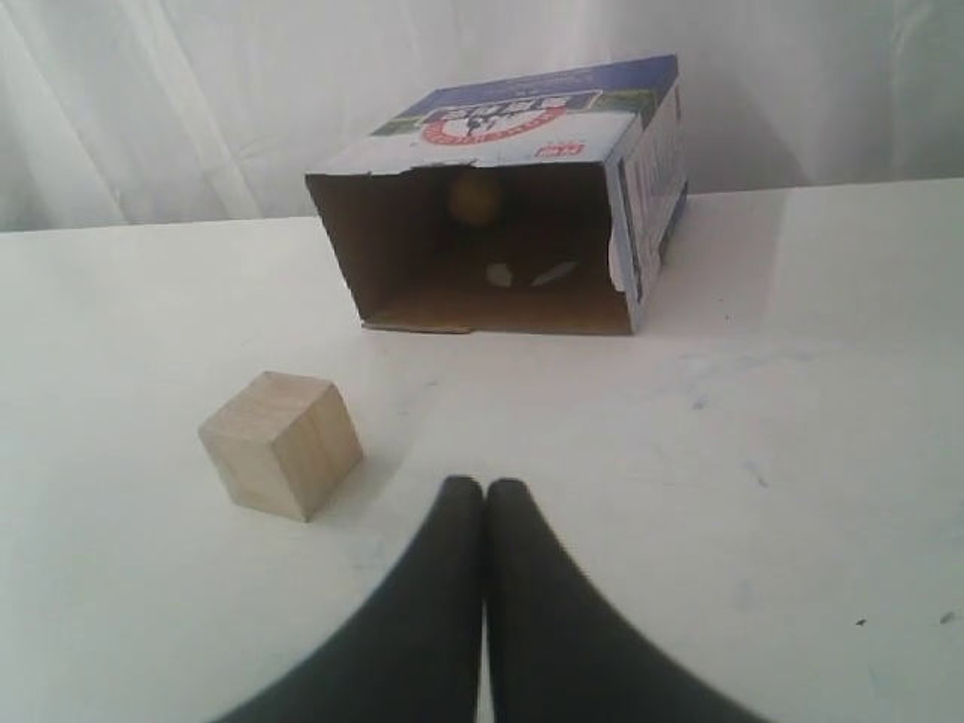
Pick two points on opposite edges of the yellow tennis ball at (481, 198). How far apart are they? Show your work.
Real size: about 5.3 cm
Opposite edges: (449, 198), (503, 198)
Size in the image = 503 - 449 = 54 px
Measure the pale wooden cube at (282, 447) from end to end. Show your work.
Real size: about 9.2 cm
Opposite edges: (229, 493), (341, 399)
Size in the image = sqrt((341 - 229)^2 + (493 - 399)^2) = 146 px
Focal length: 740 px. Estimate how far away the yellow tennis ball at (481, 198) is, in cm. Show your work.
Depth = focal length * real size / size in the image = 740 * 5.3 / 54 = 72.6 cm
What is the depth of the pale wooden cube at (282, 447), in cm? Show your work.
Depth = focal length * real size / size in the image = 740 * 9.2 / 146 = 46.6 cm
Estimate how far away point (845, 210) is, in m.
0.614
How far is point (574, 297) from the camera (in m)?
0.592
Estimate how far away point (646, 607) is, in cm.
34.8
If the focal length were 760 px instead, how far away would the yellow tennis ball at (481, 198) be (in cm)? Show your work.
Depth = focal length * real size / size in the image = 760 * 5.3 / 54 = 74.6 cm
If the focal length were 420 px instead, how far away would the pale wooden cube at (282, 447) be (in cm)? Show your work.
Depth = focal length * real size / size in the image = 420 * 9.2 / 146 = 26.5 cm
